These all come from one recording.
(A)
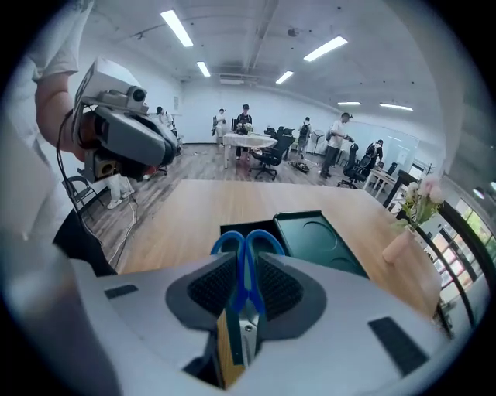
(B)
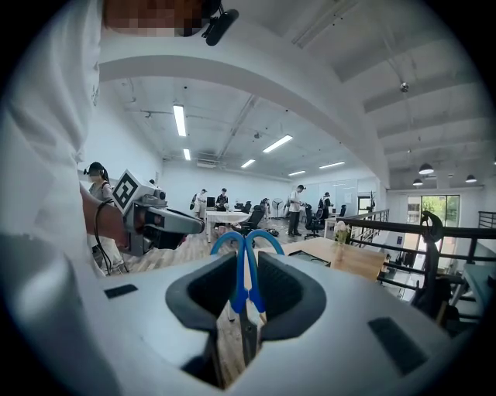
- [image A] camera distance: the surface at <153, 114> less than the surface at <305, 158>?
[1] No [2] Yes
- 2
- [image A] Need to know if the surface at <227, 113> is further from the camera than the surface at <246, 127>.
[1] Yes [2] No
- 1
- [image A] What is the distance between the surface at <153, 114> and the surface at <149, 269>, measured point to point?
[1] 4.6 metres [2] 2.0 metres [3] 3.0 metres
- 1
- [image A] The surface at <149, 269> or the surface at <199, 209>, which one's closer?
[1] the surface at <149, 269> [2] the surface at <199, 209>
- 1
